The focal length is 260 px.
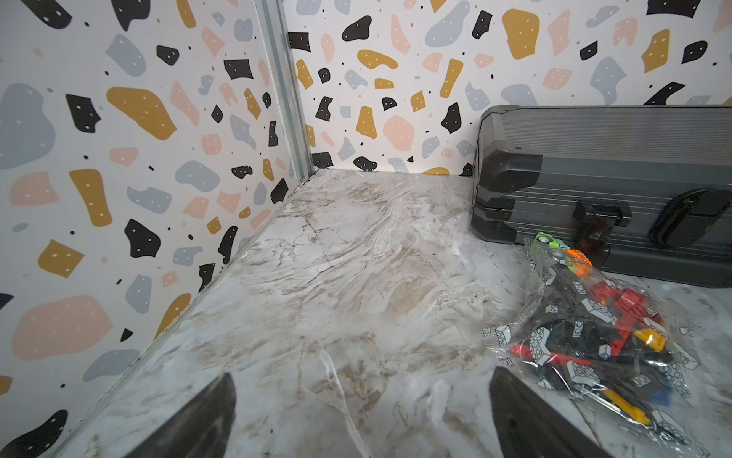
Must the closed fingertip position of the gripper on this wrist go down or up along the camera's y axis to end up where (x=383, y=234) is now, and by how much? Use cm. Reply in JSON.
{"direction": "up", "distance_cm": 5.8}

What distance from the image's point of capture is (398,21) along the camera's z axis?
1.249ft

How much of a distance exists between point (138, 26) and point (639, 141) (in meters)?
0.51

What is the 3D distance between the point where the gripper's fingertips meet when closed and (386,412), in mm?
112

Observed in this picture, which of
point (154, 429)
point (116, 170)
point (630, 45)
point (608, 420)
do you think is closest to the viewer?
point (608, 420)

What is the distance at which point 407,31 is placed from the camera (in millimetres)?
385

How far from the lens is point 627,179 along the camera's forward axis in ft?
0.73

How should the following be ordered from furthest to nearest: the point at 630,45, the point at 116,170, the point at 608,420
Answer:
the point at 630,45, the point at 116,170, the point at 608,420

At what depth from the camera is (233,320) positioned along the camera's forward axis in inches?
10.08

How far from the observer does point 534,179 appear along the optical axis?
9.68 inches

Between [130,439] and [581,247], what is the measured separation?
1.345ft

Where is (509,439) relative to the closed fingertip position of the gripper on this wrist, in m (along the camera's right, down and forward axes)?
(0.049, 0.009, -0.011)

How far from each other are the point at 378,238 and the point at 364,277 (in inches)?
2.64

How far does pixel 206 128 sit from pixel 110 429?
308 millimetres

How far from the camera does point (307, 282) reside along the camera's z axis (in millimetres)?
286

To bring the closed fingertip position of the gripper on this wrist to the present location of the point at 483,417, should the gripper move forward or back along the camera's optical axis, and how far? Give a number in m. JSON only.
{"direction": "forward", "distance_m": 0.082}

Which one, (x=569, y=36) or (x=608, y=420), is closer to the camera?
(x=608, y=420)

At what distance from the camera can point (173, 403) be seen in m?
0.20

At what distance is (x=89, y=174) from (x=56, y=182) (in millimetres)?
23

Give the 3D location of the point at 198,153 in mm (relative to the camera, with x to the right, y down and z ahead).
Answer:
(-210, -106, 333)

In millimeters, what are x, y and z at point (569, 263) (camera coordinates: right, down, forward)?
(192, 19, 237)

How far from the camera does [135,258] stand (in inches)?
10.80

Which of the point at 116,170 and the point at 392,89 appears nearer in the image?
the point at 116,170

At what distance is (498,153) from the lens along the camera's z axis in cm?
25.8

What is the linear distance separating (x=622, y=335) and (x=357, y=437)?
0.20m

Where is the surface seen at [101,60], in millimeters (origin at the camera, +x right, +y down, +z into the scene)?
(-237, -154, 236)

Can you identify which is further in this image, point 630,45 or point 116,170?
point 630,45
